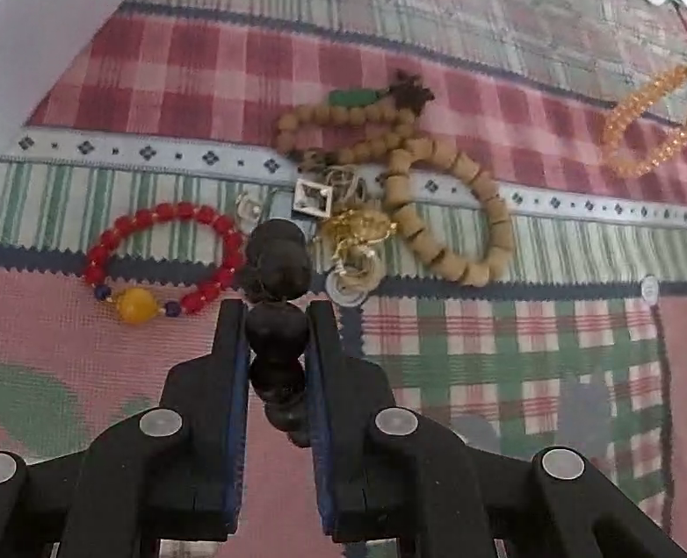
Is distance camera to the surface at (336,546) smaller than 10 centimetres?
No

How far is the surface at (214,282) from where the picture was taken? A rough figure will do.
About 25 centimetres

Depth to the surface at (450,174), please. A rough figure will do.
About 33 centimetres

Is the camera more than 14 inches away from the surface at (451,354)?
No

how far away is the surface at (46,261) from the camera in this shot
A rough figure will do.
About 23 centimetres

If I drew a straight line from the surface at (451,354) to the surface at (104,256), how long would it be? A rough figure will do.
About 19 centimetres

